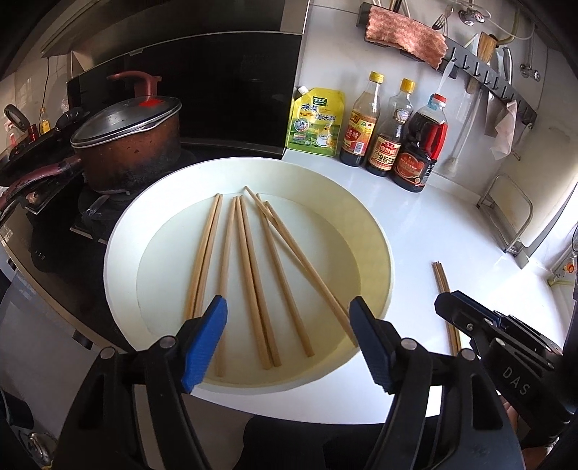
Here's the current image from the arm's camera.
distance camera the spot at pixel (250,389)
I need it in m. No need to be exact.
0.11 m
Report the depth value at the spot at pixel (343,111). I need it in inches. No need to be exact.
18 in
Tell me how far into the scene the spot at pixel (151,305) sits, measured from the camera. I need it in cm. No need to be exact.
19 cm
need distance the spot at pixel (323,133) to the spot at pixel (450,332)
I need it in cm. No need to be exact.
50 cm
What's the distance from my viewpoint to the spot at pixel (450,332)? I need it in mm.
235 mm
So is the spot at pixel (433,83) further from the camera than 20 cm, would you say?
yes
